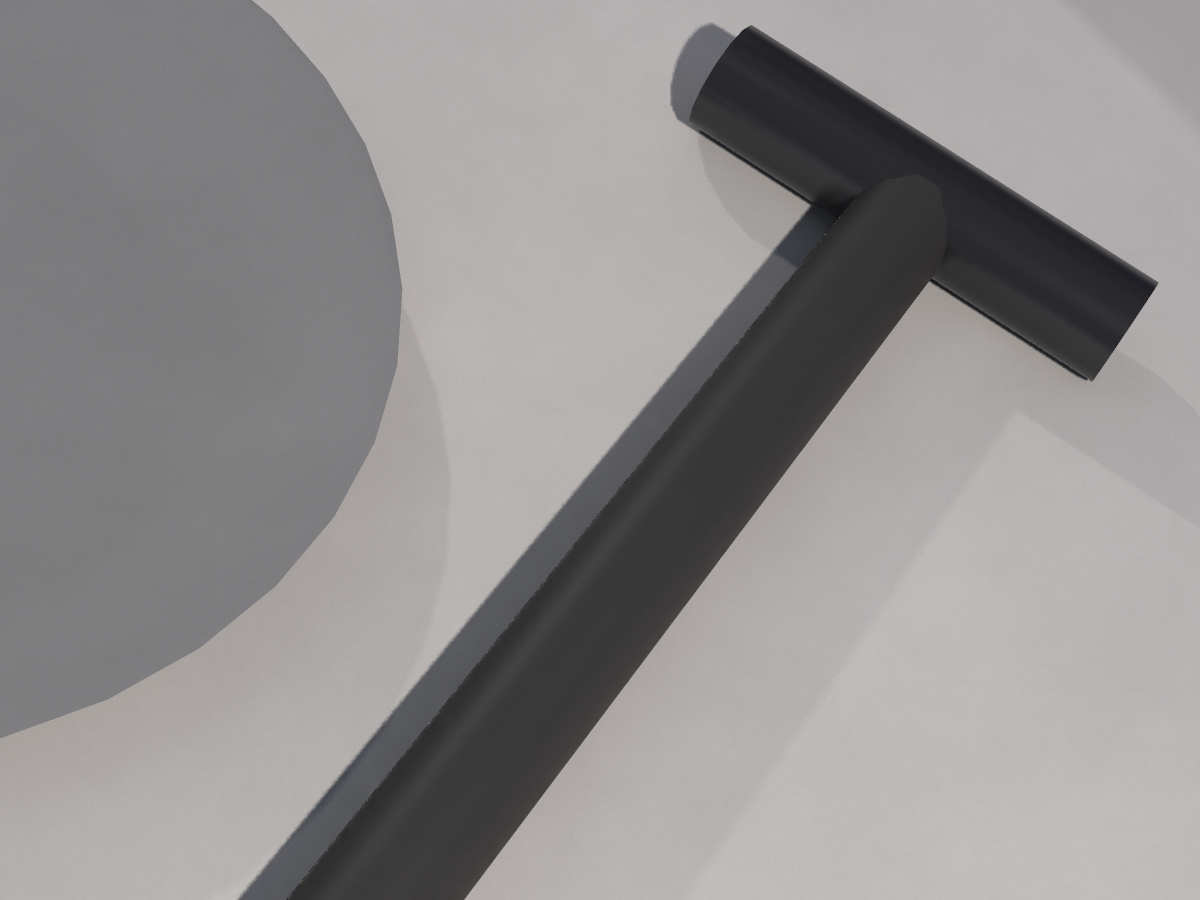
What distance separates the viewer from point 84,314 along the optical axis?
1.618 ft

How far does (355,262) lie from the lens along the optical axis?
0.50 metres

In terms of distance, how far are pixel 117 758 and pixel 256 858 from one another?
0.03m

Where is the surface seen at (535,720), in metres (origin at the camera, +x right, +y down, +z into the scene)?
(-0.012, 0.049, 0.441)

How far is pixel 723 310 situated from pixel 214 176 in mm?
116

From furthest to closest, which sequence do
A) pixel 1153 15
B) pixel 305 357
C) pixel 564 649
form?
pixel 1153 15, pixel 305 357, pixel 564 649

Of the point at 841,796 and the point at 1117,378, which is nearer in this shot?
the point at 841,796

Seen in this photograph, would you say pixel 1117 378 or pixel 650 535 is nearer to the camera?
pixel 650 535

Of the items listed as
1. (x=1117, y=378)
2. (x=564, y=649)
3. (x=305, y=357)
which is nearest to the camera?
(x=564, y=649)

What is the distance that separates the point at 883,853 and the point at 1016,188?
0.18 m

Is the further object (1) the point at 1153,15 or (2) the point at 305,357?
(1) the point at 1153,15

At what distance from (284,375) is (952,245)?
156 mm

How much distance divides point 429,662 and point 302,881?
0.205 feet

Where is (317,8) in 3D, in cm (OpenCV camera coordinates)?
(-6.6, -10.3, 56.1)

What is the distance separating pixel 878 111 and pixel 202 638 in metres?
0.21

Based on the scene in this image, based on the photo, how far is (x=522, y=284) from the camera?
0.53 m

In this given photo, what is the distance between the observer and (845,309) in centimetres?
51.4

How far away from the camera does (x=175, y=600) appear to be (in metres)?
0.45

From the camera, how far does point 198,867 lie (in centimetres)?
43.7

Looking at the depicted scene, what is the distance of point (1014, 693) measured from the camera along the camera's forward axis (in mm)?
500

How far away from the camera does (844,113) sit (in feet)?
1.79

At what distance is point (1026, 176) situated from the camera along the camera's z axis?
585mm

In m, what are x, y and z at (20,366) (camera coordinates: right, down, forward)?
(-0.116, -0.017, 0.483)
